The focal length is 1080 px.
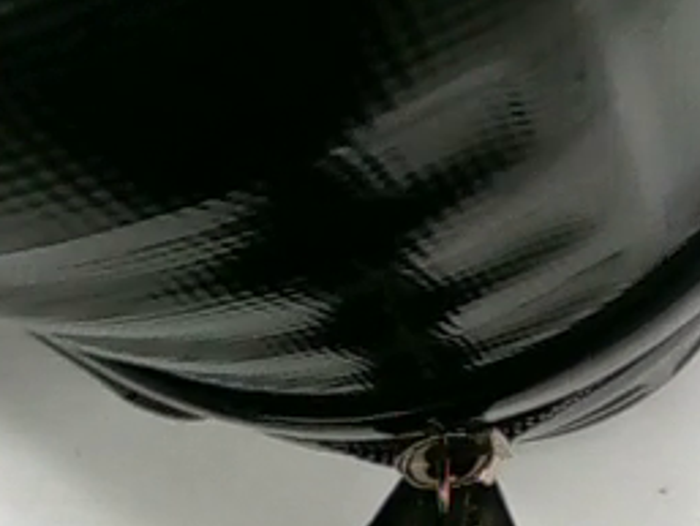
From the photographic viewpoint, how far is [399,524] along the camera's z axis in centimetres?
11.9

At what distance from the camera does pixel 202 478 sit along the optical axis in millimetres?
266

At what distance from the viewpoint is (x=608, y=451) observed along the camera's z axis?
23.4 centimetres

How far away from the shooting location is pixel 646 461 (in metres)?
0.231

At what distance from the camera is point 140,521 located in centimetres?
27.0

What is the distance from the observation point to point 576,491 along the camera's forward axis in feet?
0.769
